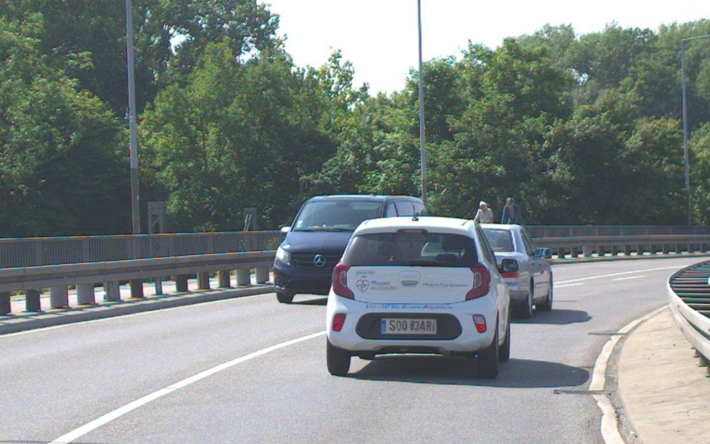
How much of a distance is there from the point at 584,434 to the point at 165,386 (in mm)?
4747

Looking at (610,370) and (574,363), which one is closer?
(610,370)

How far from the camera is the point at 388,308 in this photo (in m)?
19.7

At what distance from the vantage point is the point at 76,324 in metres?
28.9

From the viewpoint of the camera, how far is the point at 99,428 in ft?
49.3

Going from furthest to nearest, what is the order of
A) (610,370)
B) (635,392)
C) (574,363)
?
1. (574,363)
2. (610,370)
3. (635,392)

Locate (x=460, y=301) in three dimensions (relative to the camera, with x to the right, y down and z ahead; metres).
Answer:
(0.95, 0.71, 19.61)

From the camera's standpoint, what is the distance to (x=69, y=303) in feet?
107

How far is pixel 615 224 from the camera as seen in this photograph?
79091 millimetres

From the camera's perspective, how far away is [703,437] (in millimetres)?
14157

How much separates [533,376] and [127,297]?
1559 centimetres

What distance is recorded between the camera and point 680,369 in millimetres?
19804

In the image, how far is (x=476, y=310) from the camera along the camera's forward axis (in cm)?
1958

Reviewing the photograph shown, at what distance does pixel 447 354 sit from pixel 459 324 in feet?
1.46

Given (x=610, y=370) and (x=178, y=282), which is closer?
(x=610, y=370)

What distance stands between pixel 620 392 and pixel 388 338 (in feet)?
7.07

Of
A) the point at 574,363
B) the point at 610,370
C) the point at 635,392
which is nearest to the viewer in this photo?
the point at 635,392

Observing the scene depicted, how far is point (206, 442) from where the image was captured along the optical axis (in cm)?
1429

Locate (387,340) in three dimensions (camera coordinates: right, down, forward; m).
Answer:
(0.30, 1.05, 19.61)

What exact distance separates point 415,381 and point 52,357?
4.32 meters

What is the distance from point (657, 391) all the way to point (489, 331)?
1.94 m

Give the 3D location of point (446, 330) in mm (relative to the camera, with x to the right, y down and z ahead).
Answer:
(817, 966, 19632)
